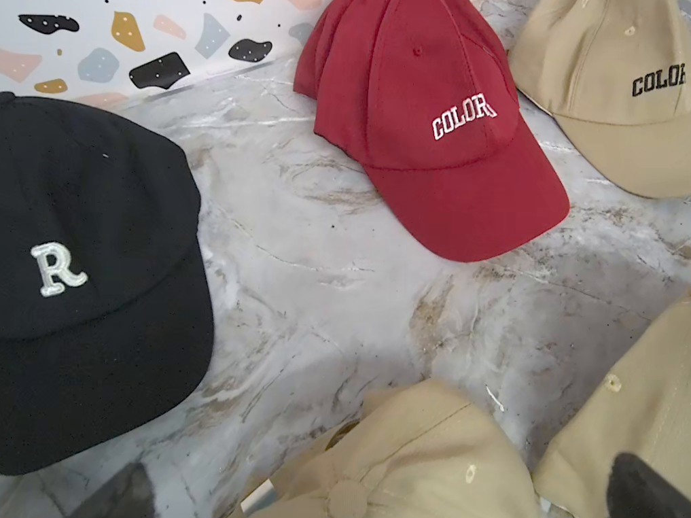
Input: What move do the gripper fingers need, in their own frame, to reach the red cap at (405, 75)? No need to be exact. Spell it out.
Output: Twenty-four millimetres right; twenty-one millimetres up; three hundred eighteen millimetres forward
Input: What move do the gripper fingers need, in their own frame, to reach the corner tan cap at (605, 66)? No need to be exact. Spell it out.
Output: Two hundred nineteen millimetres right; seventeen millimetres up; three hundred ninety-one millimetres forward
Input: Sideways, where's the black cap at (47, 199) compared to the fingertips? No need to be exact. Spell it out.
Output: Two hundred ten millimetres left
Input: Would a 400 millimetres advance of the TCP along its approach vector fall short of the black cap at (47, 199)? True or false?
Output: False
